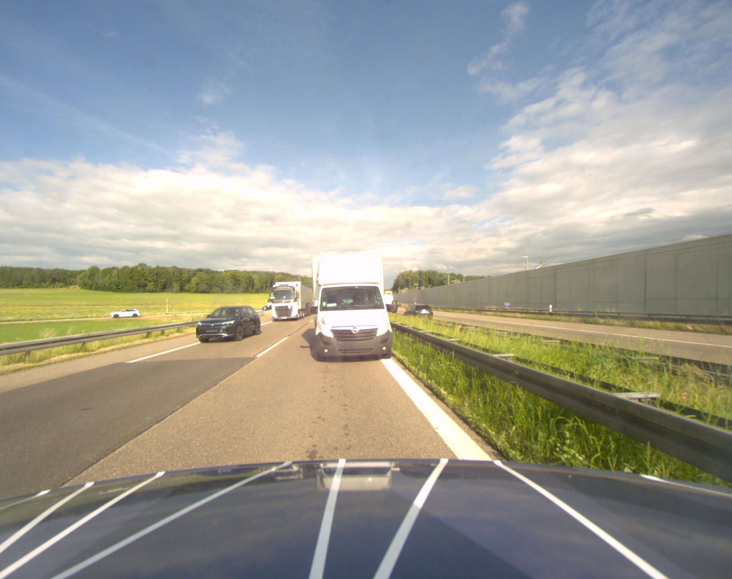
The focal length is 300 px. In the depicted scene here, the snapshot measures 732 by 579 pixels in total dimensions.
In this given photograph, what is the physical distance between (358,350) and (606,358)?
482cm

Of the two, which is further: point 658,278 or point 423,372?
point 658,278

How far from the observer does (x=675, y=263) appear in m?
24.4

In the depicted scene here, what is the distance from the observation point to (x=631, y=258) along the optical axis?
27.8 meters

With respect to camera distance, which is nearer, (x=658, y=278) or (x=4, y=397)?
(x=4, y=397)

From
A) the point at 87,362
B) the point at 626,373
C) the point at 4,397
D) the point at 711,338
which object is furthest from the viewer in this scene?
the point at 711,338

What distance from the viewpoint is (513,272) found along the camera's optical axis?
45084 mm

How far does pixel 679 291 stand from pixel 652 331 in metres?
8.82

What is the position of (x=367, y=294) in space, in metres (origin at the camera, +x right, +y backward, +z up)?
(0.00, -9.86, -0.18)

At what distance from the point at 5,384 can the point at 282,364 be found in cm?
667

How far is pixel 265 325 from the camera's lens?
81.9 feet

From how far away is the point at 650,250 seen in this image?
26.2 meters

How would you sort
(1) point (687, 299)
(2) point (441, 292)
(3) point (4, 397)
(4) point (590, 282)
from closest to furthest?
(3) point (4, 397), (1) point (687, 299), (4) point (590, 282), (2) point (441, 292)

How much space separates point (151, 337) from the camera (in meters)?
14.2

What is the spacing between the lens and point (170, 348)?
12259 mm

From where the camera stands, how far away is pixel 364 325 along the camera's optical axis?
753 cm

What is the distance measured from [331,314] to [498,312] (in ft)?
109

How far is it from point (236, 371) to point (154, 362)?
3920 millimetres

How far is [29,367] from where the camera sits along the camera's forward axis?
8.11m

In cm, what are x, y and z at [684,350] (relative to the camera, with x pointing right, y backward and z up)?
(1064, -1096, -208)

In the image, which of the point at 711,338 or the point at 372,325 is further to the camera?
the point at 711,338

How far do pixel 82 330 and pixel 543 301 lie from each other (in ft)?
187

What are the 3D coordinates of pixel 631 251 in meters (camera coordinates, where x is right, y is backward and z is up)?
(22.26, -27.73, 3.11)
